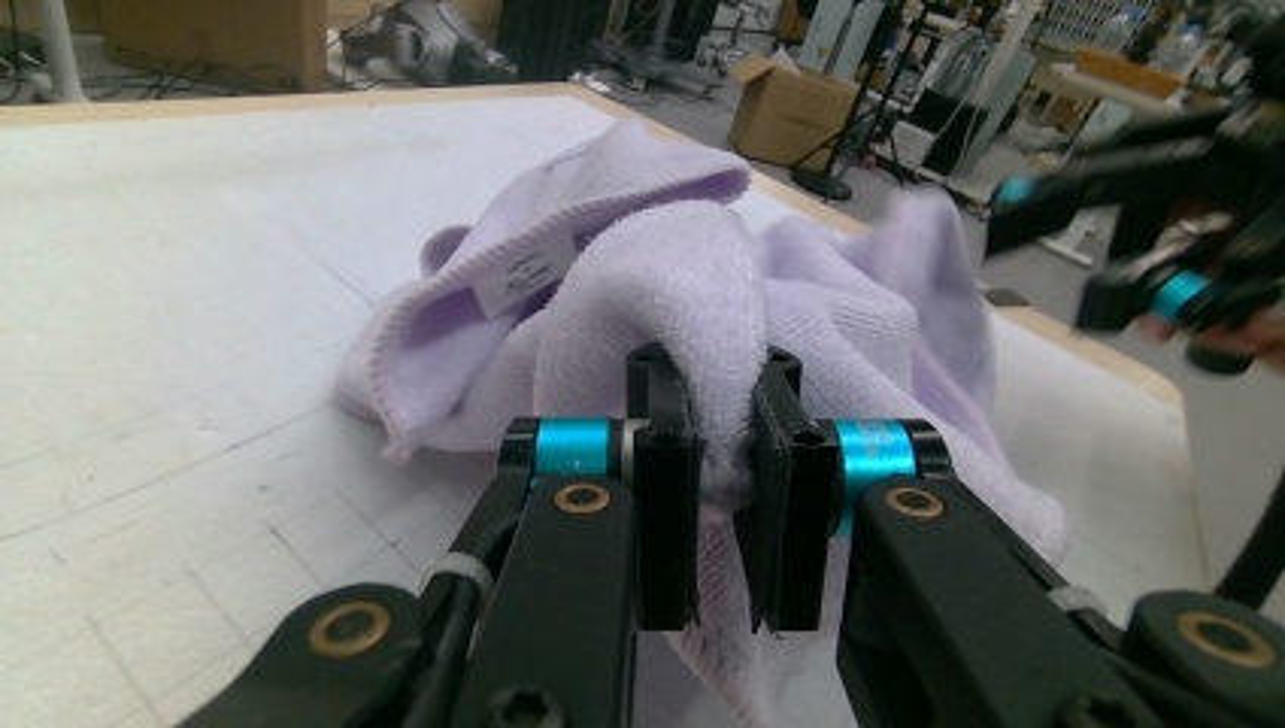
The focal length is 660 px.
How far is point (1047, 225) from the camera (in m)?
0.26
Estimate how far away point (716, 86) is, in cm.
357.5
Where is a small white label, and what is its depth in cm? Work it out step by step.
Position in the image: (510, 283)
Edge pixels: (480, 300), (573, 249)
Apparent size = sqrt((573 - 480)^2 + (300 - 249)^2) = 106 px
Real size ≈ 3.0 cm
Depth = focal length * real size / apparent size = 660 * 3.0 / 106 = 18.7 cm
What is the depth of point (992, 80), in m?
3.01
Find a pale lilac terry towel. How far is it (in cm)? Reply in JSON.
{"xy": [659, 289], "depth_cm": 10.5}
